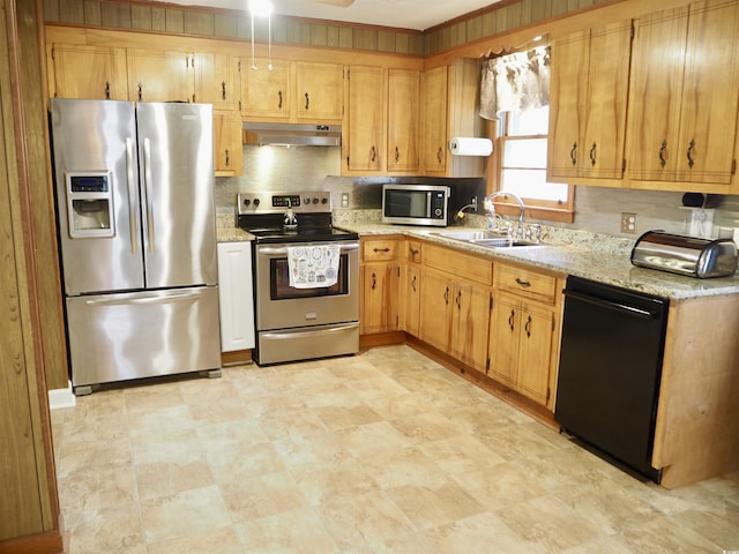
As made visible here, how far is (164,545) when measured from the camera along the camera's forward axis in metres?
2.35

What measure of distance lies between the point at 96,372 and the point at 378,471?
2.02 meters

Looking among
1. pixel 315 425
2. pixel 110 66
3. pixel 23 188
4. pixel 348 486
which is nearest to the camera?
pixel 23 188

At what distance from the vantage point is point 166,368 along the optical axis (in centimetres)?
405

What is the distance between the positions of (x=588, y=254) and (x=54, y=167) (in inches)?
124

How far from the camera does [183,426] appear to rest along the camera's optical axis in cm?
341

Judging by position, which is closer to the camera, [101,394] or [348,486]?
[348,486]

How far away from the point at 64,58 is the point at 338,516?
3.33 metres

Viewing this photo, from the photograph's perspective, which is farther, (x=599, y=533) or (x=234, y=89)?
(x=234, y=89)

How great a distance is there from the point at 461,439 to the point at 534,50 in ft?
8.49

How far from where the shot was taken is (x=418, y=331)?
464 centimetres

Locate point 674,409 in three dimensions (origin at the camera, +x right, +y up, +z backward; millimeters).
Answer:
(1336, -578, -2699)

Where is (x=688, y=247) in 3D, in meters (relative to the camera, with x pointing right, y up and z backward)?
(1.49, 0.14, -2.88)

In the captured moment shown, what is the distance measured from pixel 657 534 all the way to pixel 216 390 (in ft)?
8.62

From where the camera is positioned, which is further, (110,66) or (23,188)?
(110,66)

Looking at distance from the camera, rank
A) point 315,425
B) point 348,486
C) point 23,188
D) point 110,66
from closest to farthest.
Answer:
point 23,188
point 348,486
point 315,425
point 110,66

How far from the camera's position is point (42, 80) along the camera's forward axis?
341cm

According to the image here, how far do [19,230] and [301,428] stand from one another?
1813mm

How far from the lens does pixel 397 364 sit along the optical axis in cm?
448

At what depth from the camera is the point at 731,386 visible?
2.83 meters

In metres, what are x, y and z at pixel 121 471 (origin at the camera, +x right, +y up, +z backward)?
(-1.17, -0.92, -2.91)

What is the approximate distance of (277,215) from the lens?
4.90 meters

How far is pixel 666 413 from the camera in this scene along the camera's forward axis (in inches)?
106
